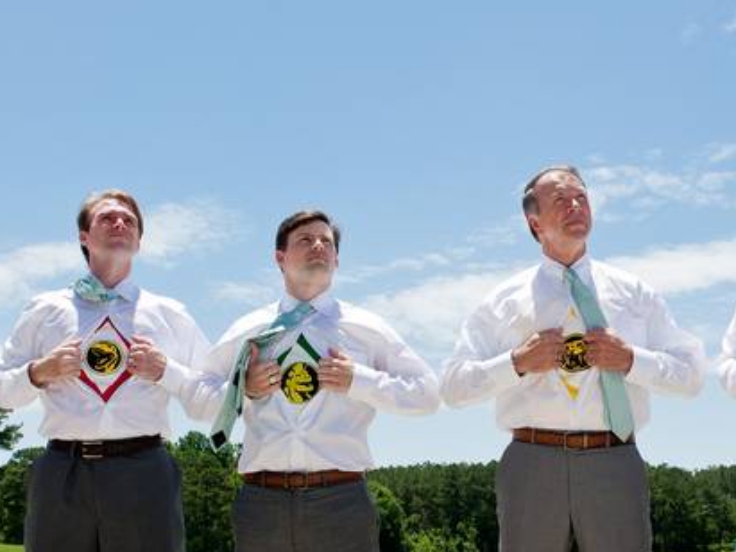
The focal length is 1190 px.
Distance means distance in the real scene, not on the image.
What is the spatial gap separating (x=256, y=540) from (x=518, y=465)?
1.17 meters

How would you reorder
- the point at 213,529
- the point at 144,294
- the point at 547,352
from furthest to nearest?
the point at 213,529, the point at 144,294, the point at 547,352

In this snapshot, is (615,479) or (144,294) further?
(144,294)

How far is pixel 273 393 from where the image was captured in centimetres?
526

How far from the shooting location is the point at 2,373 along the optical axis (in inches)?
220

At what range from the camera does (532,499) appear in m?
4.87

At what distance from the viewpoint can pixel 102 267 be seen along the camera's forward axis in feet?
19.0

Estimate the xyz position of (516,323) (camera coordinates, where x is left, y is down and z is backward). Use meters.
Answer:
(-0.65, 0.21, -5.19)

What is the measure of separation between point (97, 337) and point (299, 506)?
4.05ft

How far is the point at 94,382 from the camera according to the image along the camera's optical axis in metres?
5.42

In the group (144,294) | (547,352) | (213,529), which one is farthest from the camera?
(213,529)

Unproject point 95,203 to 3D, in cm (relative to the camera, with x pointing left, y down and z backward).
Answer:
(128, -33, -585)

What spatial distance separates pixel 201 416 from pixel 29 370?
78 cm

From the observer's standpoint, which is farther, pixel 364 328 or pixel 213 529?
pixel 213 529

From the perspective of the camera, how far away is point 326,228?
5602mm

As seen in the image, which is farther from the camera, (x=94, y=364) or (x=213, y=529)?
(x=213, y=529)

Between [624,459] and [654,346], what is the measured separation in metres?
0.57

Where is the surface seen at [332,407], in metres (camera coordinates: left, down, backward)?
(0.15, 0.58, -5.21)

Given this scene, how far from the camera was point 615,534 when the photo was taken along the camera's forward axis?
4.73 meters

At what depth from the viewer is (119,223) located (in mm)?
5757

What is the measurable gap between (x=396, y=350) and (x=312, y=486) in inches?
30.1

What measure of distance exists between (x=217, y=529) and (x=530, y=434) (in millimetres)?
76945

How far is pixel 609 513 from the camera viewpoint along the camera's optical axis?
188 inches
